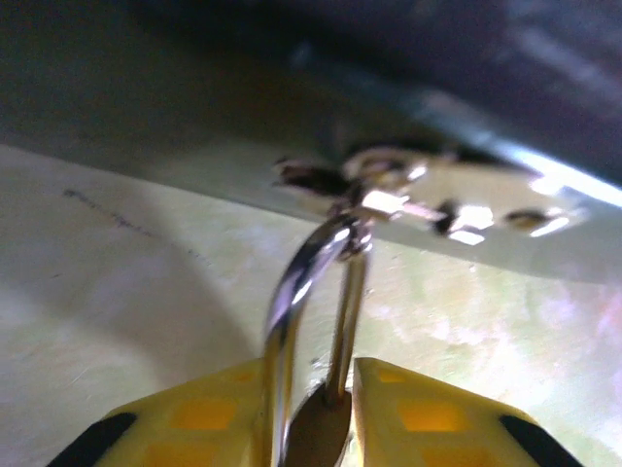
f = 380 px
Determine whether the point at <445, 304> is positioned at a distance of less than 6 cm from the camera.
no
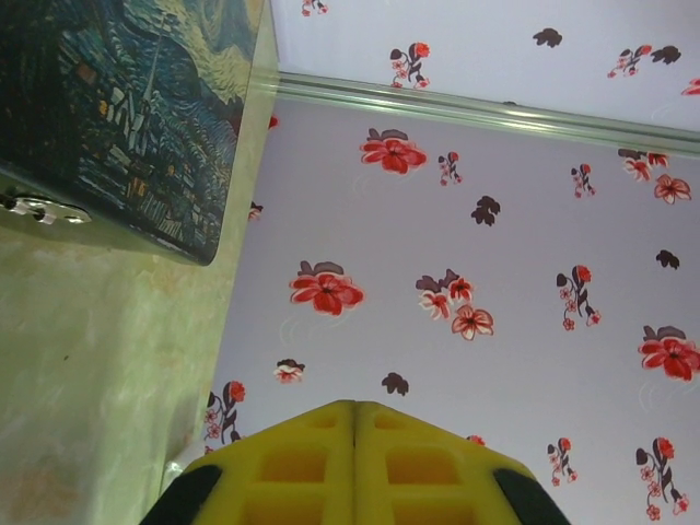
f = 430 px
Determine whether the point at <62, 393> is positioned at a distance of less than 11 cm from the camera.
no
